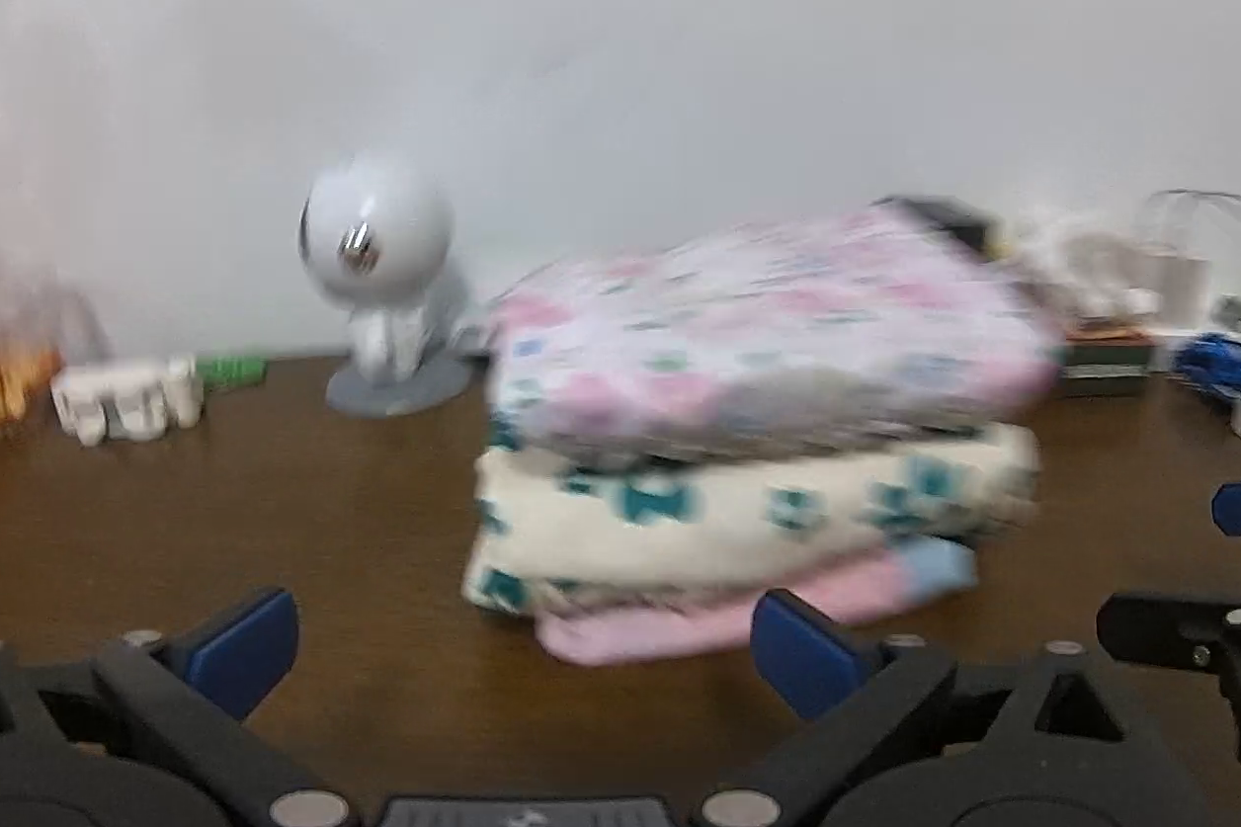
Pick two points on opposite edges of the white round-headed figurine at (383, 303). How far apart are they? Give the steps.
Physical size ≈ 14.7 cm
Opposite edges: (366, 155), (397, 413)
Size in pixels = √((397 − 366)² + (413 − 155)²) = 260 px
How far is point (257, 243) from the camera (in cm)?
42.9
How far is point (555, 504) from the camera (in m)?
0.217
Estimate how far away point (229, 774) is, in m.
0.064
